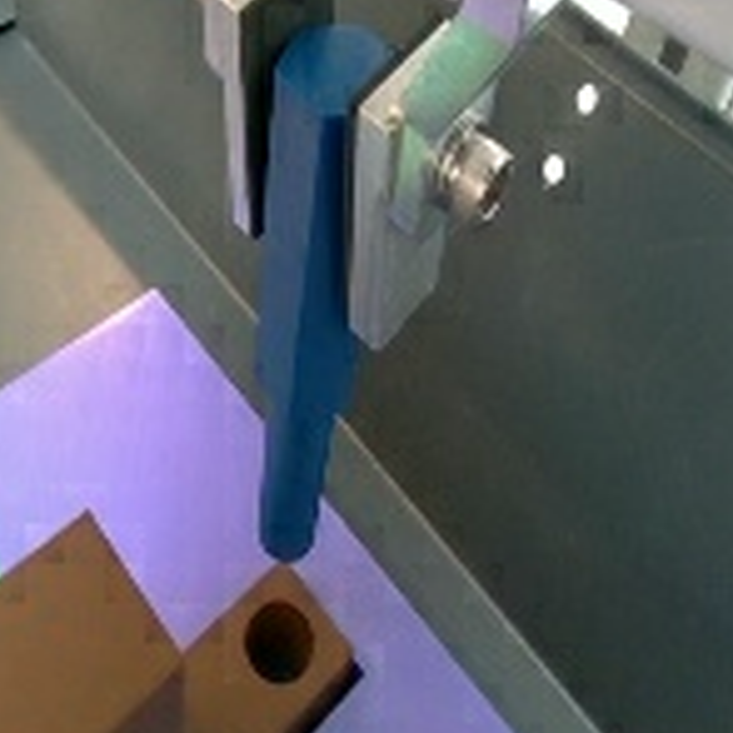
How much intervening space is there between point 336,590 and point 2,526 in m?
0.10

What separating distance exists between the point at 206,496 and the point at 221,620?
39mm

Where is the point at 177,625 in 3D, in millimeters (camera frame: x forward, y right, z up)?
(216, -54, -55)

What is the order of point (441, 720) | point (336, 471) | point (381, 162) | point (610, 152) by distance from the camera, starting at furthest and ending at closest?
1. point (336, 471)
2. point (610, 152)
3. point (441, 720)
4. point (381, 162)

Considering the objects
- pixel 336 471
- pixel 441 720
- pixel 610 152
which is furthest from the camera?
pixel 336 471

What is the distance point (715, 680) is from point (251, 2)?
0.722 ft

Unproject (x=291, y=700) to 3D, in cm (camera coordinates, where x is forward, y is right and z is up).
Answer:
(20.2, -2.0, -6.6)

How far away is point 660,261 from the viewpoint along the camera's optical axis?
0.816 feet

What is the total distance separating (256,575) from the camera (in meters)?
0.23

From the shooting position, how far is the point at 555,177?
26.5cm

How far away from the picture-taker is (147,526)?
23.1 centimetres

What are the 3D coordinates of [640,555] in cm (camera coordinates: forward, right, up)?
(26.7, 9.1, -4.8)

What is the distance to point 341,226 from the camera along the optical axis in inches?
5.53

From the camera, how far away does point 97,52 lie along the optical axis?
0.40 meters

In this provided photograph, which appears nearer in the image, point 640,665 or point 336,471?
point 640,665

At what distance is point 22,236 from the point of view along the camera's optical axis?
359mm

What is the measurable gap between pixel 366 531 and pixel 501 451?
0.06m

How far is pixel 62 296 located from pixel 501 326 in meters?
0.20

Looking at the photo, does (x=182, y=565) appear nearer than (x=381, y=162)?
No

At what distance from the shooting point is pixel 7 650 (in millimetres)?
123

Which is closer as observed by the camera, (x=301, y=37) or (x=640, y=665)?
(x=301, y=37)

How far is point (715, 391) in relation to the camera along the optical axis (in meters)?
0.24

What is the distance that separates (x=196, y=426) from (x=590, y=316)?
0.13 m
